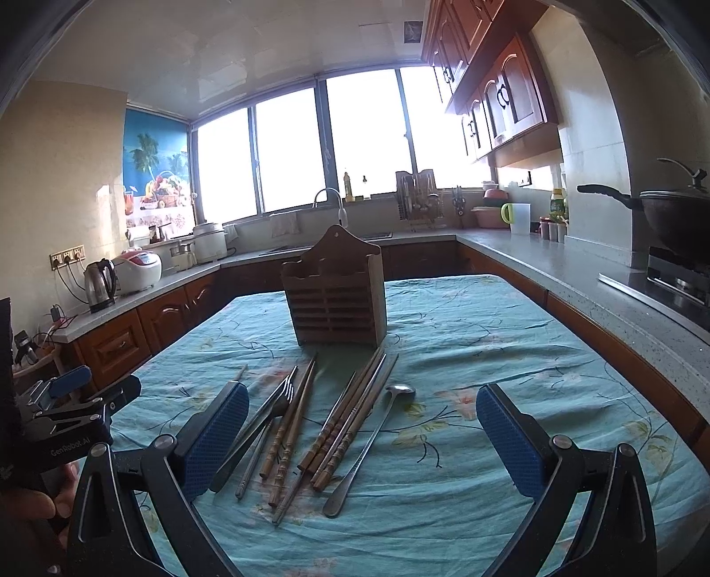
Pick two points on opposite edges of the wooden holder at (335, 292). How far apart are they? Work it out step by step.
Real size ≈ 19.2 cm
Edge pixels: (328, 227), (337, 344)
Apparent size = √((337 − 328)² + (344 − 227)²) = 117 px
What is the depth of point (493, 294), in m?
0.56
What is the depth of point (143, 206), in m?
1.50
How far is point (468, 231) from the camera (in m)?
1.47
